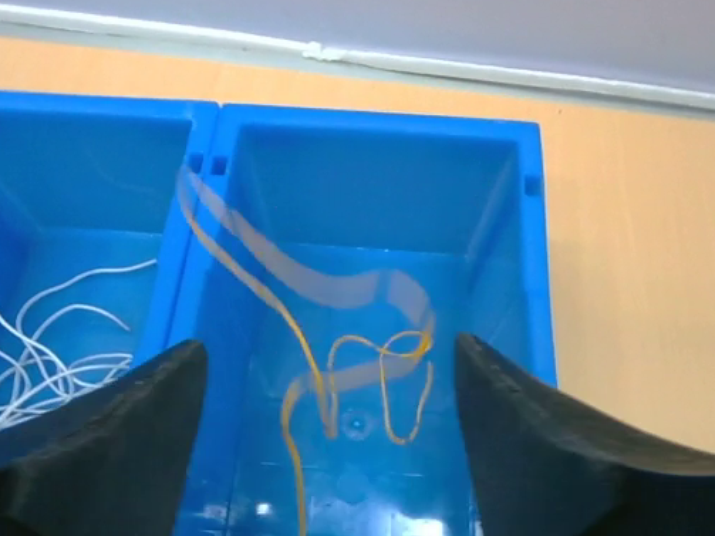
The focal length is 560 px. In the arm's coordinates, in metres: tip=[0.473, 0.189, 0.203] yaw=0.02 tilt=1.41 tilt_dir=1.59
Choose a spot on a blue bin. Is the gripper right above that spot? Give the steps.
Blue bin: pixel (435, 199)
Going straight down, the gripper lands at: (343, 477)
Gap right in the image ≈ 0.053 m
Gap up in the image ≈ 0.131 m
Image right, in the arm's axes = (cos(yaw), sin(yaw)) = (cos(0.02), sin(0.02)) = (1.000, 0.020)
Image up, in the arm's axes = (-sin(yaw), cos(yaw)) = (-0.020, 1.000)
Move = gap right × image right + gap up × image up = 0.053 × (1.000, 0.020) + 0.131 × (-0.020, 1.000) = (0.050, 0.132) m
New position = tip + move = (0.473, 0.189) + (0.050, 0.132) = (0.523, 0.321) m
Length of the move = √(0.050² + 0.132²) = 0.141 m
Lined up (within 0.02 m)? 0.141 ≥ 0.02, so no
